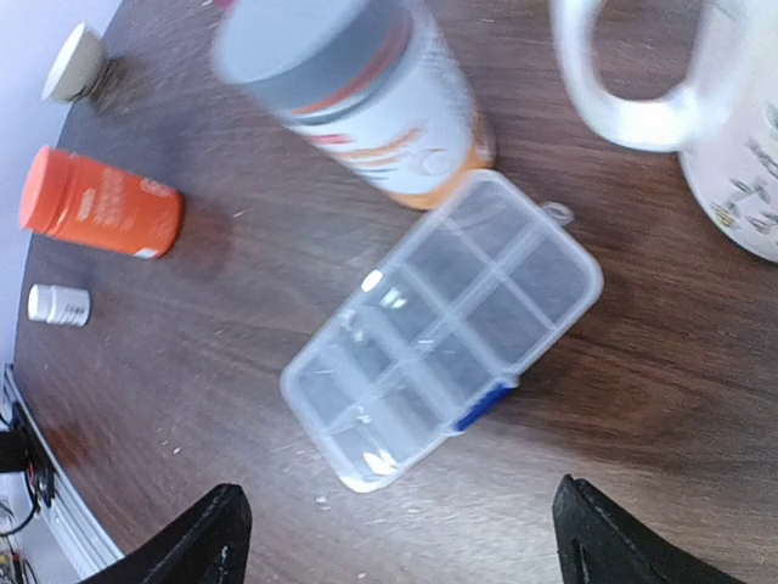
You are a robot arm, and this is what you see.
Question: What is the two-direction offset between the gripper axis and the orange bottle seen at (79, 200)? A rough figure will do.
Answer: It's 19 cm to the left and 6 cm up in the gripper's frame.

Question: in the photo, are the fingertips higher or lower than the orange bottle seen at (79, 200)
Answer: The fingertips are lower in the photo.

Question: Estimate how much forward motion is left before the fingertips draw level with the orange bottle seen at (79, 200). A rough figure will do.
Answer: 13 cm from the fingertips.

